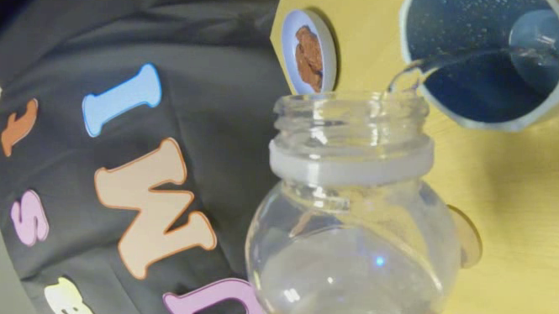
[INFO] point (329, 177) camera range: 6.3 cm
[INFO] nearest to cam (point (181, 238)|point (413, 268)): Point (413, 268)
[INFO] closer to camera (point (499, 306) vs point (383, 118)): Point (383, 118)
[INFO] point (246, 64) camera range: 79.9 cm
[INFO] camera-to-point (417, 234) distance: 6.3 cm
[INFO] point (417, 234)–point (413, 268) distance: 1.1 cm
